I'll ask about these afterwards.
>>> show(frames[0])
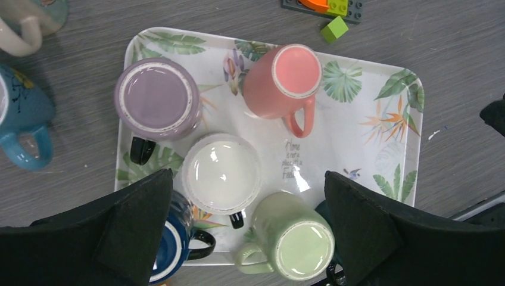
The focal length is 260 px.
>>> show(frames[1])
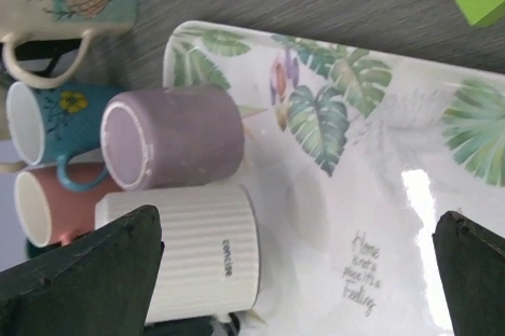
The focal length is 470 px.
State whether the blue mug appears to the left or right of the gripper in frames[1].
Left.

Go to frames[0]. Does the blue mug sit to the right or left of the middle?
Left.

